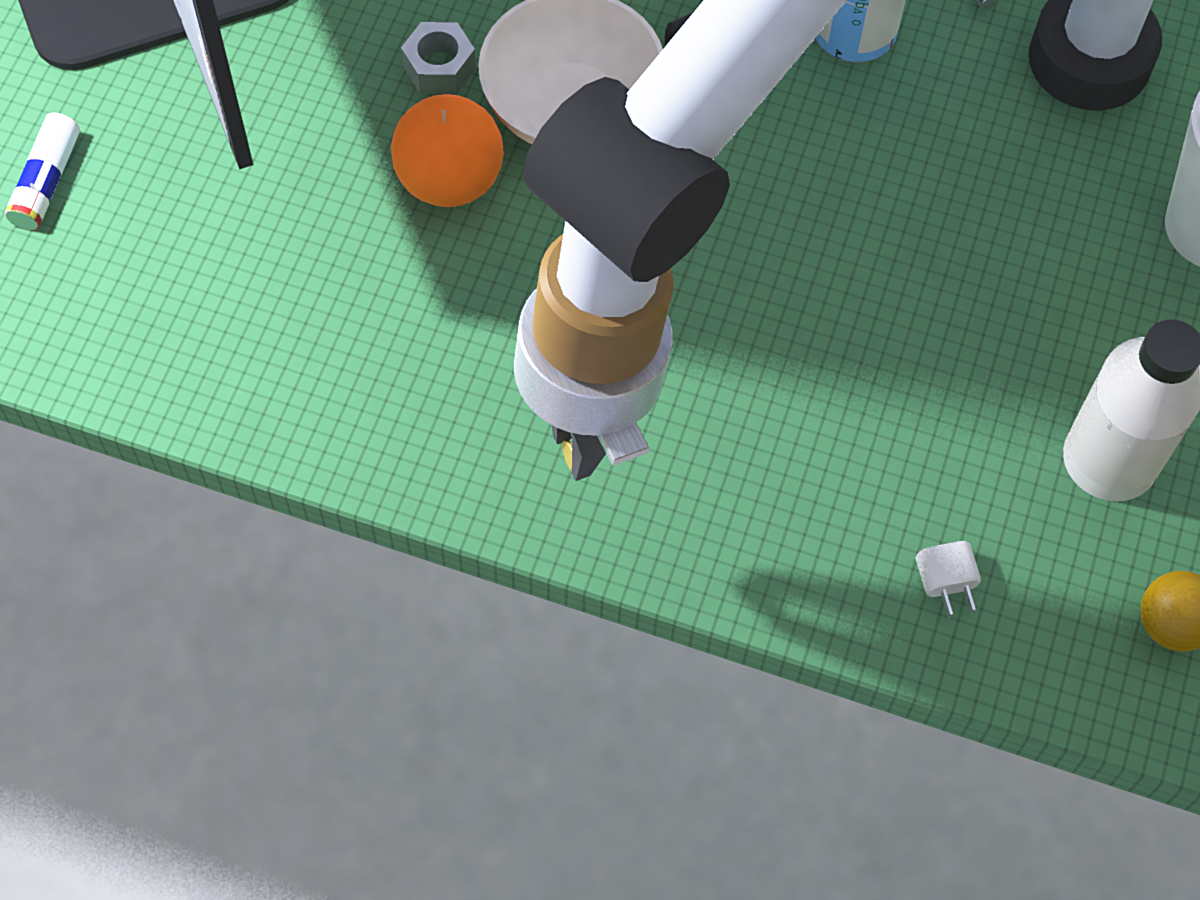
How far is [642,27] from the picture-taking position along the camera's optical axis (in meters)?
1.22

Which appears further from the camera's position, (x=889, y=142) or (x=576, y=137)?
(x=889, y=142)

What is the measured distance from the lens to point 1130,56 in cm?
122.0

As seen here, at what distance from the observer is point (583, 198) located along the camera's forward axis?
31.90 inches

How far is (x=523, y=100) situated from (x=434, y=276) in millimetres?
131

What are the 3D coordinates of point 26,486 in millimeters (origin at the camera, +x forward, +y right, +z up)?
(2026, -569, -36)

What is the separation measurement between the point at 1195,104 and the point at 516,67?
0.40 metres

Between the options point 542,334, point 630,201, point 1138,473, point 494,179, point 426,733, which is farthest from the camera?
point 426,733

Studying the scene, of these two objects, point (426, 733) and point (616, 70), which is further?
point (426, 733)

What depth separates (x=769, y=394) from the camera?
1.16 metres

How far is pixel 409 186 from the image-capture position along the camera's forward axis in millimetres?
1179

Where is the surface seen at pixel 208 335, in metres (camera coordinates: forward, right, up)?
(1.169, -0.224, 0.066)

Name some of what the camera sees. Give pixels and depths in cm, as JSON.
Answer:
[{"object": "nut", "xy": [438, 42], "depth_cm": 124.8}, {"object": "charger", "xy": [949, 572], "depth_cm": 109.5}]

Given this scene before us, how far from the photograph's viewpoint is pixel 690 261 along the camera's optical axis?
47.06 inches

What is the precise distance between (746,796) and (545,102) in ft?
2.85

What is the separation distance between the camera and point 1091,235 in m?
1.21

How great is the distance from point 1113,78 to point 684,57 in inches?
19.49

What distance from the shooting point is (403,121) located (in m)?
1.17
